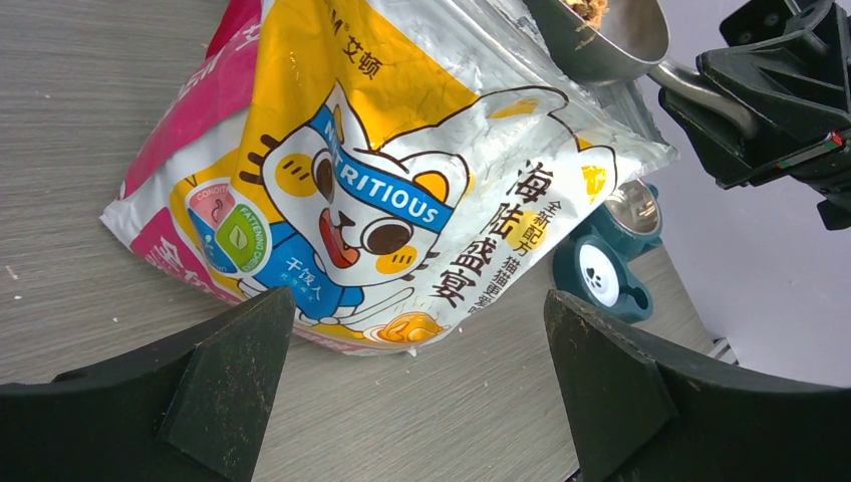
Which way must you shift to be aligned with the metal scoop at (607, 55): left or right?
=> Right
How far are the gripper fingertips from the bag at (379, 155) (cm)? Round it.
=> About 7 centimetres
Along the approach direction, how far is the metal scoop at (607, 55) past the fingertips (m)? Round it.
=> About 0.11 metres
